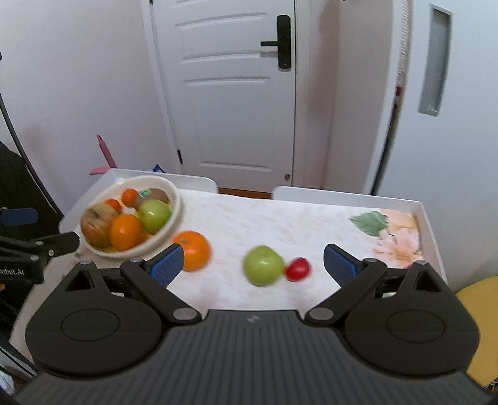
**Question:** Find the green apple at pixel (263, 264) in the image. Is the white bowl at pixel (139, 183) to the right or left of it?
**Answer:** left

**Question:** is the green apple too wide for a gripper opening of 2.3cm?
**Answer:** yes

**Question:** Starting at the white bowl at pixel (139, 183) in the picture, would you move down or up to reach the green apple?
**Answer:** down

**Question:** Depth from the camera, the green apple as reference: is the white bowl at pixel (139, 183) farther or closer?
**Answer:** farther

